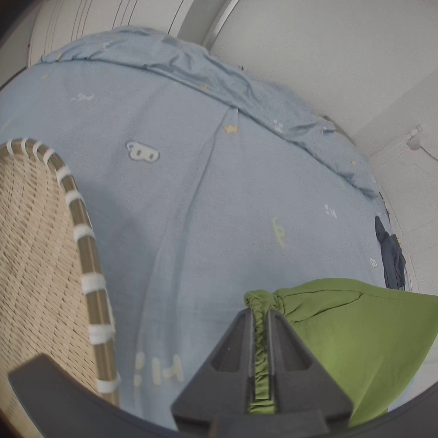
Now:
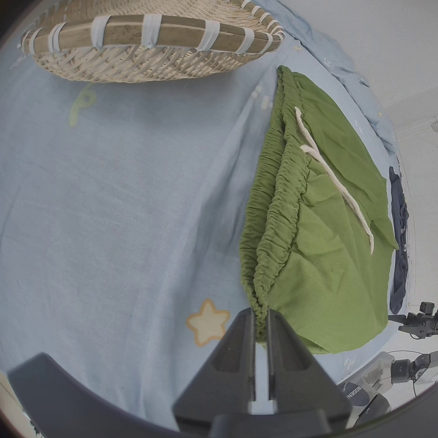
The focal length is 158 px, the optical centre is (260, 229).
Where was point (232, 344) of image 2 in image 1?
on the gripper
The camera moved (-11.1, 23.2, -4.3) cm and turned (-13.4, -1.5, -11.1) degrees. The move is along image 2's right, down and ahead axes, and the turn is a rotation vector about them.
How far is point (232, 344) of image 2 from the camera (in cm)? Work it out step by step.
In image 1: it moves with the camera, so can't triangulate
Estimated depth ~ 5.8 cm
